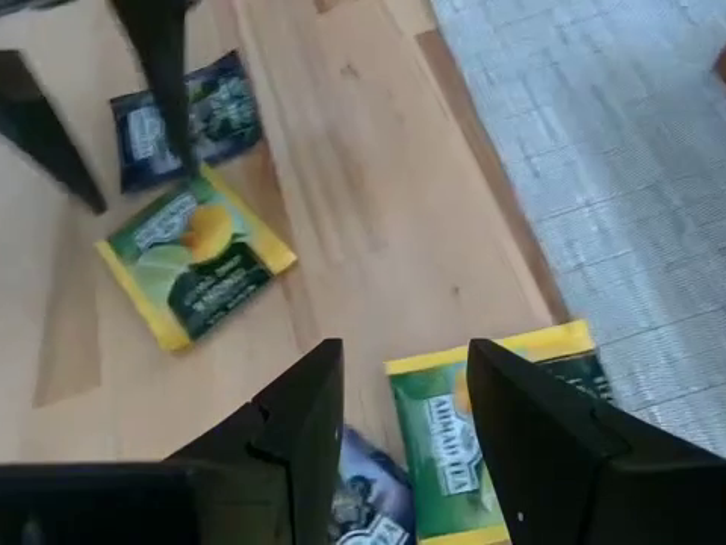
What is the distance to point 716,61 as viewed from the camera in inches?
8.31

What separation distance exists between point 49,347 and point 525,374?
211mm

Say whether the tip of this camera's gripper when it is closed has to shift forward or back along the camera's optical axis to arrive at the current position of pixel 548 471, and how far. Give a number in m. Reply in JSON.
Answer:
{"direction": "back", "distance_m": 0.040}

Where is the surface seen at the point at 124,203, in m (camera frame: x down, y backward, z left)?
(-0.034, -0.239, 0.117)

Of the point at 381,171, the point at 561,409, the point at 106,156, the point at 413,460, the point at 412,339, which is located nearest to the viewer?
the point at 561,409

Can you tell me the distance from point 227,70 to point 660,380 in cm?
24.9

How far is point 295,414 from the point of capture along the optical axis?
0.069m

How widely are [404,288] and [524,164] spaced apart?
3.03 inches

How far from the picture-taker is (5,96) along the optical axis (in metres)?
0.181

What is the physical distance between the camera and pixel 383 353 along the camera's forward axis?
188mm

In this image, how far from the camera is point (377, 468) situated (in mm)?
169

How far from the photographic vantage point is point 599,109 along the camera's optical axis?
217mm

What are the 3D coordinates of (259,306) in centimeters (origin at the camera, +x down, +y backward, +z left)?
(1.4, -20.5, 4.3)

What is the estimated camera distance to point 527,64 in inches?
9.20

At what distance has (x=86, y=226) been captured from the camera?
0.238 meters

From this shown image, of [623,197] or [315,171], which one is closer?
[623,197]

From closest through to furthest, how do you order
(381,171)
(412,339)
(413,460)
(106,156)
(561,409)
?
(561,409), (413,460), (412,339), (381,171), (106,156)

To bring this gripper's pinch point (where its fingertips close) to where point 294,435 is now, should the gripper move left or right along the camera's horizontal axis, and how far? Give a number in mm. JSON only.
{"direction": "left", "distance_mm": 21}

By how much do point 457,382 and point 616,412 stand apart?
0.109 m

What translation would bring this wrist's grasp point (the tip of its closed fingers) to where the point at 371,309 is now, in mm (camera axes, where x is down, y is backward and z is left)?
(-4, -87, 8)

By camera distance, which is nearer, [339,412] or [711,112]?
[339,412]

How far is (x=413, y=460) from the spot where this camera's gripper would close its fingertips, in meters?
0.074

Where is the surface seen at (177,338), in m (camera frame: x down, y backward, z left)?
(0.027, -0.202, 0.077)

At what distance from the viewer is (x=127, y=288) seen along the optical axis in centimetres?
21.8

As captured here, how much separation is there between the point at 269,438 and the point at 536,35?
246 mm

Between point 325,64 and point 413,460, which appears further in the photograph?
point 325,64

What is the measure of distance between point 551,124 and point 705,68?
0.074m
